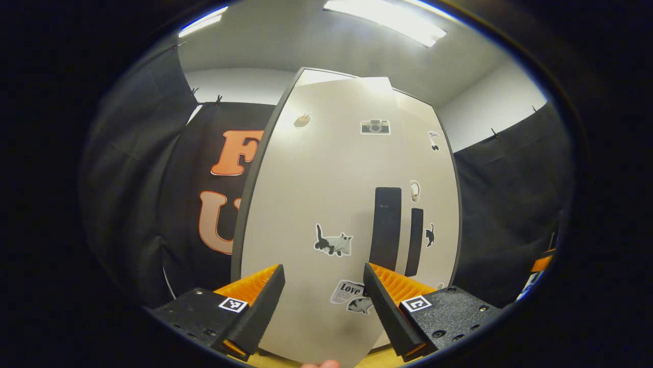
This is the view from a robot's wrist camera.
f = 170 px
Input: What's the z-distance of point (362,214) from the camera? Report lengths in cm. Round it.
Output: 24cm
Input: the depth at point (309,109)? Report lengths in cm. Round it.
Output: 32cm
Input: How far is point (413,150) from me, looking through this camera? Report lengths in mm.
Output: 345mm
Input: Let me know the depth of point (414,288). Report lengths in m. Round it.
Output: 0.09m
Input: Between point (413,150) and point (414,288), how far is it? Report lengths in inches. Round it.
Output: 14in
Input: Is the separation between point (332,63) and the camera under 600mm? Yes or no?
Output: No
